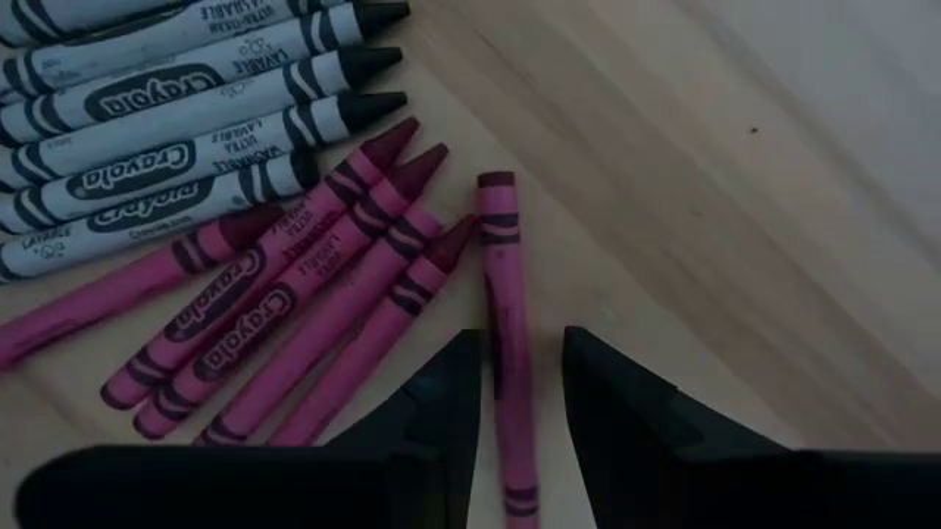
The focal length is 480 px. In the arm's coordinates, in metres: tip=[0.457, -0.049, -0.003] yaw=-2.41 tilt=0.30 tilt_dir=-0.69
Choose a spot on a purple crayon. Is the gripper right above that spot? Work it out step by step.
Purple crayon: pixel (355, 299)
Going straight down, the gripper lands at: (521, 347)
Error right in the picture ~ -0.037 m
Error up in the picture ~ 0.011 m
Picture right, in the arm's axes = (cos(yaw), sin(yaw)) = (cos(-2.41), sin(-2.41)) = (-0.744, -0.668)
Picture up, in the arm's axes = (-sin(yaw), cos(yaw)) = (0.668, -0.744)
Move = error right * picture right + error up * picture up = -0.037 * (-0.744, -0.668) + 0.011 * (0.668, -0.744) = (0.035, 0.017) m
Goal = tip + move = (0.457, -0.049) + (0.035, 0.017) = (0.492, -0.032) m
Distance to move = sqrt(0.035**2 + 0.017**2) = 0.039 m
Lined up (within 0.02 m)? 0.039 >= 0.02, so no
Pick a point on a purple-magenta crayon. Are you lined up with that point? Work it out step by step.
Purple-magenta crayon: pixel (181, 396)
Going straight down, the gripper lands at: (521, 347)
Error right in the picture ~ -0.075 m
Error up in the picture ~ -0.010 m
Picture right, in the arm's axes = (cos(yaw), sin(yaw)) = (cos(-2.41), sin(-2.41)) = (-0.744, -0.668)
Picture up, in the arm's axes = (-sin(yaw), cos(yaw)) = (0.668, -0.744)
Move = error right * picture right + error up * picture up = -0.075 * (-0.744, -0.668) + (-0.010) * (0.668, -0.744) = (0.049, 0.058) m
Goal = tip + move = (0.457, -0.049) + (0.049, 0.058) = (0.506, 0.009) m
Distance to move = sqrt(0.049**2 + 0.058**2) = 0.076 m
Lined up (within 0.02 m)? 0.076 >= 0.02, so no
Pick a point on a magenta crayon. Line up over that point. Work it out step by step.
Magenta crayon: pixel (285, 241)
Going straight down, the gripper lands at: (521, 347)
Error right in the picture ~ -0.051 m
Error up in the picture ~ 0.024 m
Picture right, in the arm's axes = (cos(yaw), sin(yaw)) = (cos(-2.41), sin(-2.41)) = (-0.744, -0.668)
Picture up, in the arm's axes = (-sin(yaw), cos(yaw)) = (0.668, -0.744)
Move = error right * picture right + error up * picture up = -0.051 * (-0.744, -0.668) + 0.024 * (0.668, -0.744) = (0.054, 0.016) m
Goal = tip + move = (0.457, -0.049) + (0.054, 0.016) = (0.511, -0.033) m
Distance to move = sqrt(0.054**2 + 0.016**2) = 0.056 m
Lined up before moving (within 0.02 m)? 0.056 >= 0.02, so no
